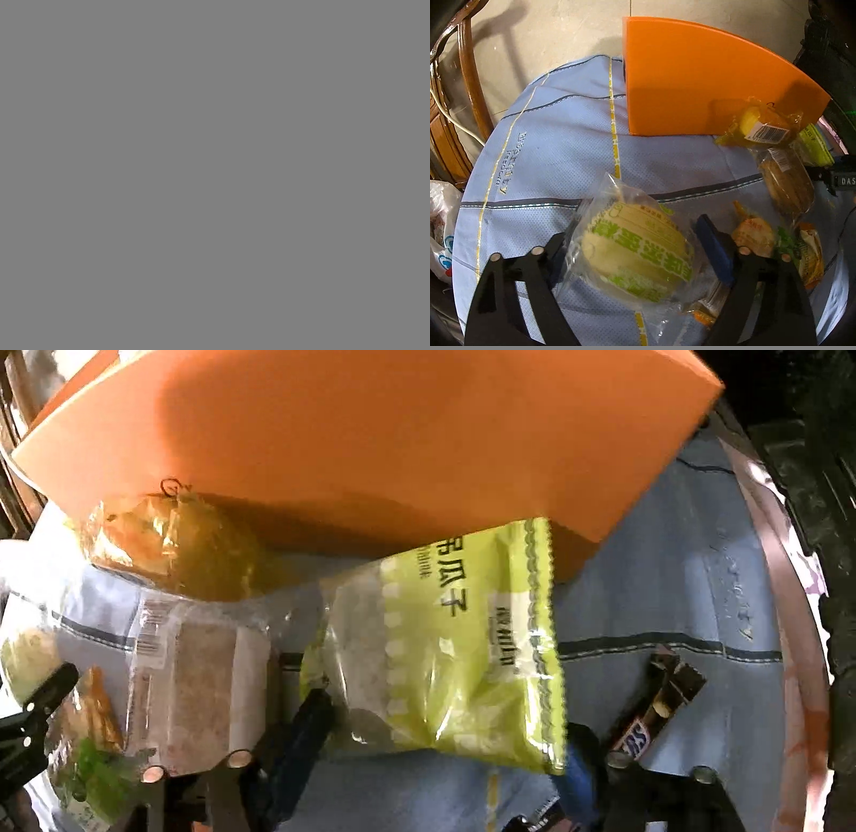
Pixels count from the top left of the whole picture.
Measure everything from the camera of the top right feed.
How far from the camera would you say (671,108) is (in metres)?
0.136

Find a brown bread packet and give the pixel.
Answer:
[787,184]

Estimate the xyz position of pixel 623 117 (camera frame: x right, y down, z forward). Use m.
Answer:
(-0.020, -0.069, 0.185)

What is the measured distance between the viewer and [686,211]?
124 mm

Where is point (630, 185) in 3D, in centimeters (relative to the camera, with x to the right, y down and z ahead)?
(-0.8, 0.8, 13.5)

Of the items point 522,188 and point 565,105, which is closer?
point 522,188

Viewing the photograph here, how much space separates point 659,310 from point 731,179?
0.129 metres

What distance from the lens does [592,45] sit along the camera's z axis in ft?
0.882

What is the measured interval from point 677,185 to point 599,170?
0.226 ft

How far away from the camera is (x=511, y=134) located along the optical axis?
0.572 feet

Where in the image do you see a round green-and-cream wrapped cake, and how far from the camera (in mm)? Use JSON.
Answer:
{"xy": [641, 250], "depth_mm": 70}

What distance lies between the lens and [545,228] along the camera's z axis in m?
0.113

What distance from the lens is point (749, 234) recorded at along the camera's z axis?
0.086 m

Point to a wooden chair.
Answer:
[472, 84]

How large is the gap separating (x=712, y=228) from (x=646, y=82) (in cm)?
11.4

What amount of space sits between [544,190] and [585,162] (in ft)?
0.156

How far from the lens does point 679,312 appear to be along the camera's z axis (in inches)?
3.19

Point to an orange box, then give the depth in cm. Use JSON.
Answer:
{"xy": [696, 87], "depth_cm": 11.8}

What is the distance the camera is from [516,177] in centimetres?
13.7

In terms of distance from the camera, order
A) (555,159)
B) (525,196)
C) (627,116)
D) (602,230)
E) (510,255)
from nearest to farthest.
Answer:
(602,230)
(510,255)
(525,196)
(555,159)
(627,116)

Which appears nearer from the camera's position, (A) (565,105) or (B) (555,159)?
(B) (555,159)

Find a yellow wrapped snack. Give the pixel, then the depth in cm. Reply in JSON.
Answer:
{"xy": [760, 124], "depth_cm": 11.1}
